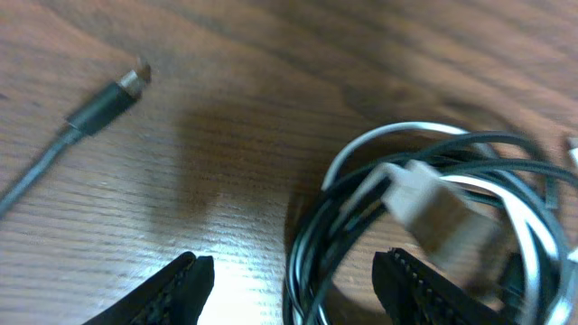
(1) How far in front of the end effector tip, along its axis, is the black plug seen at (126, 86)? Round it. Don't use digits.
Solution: four centimetres
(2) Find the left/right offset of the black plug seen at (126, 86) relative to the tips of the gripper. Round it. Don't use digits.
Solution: left: six centimetres
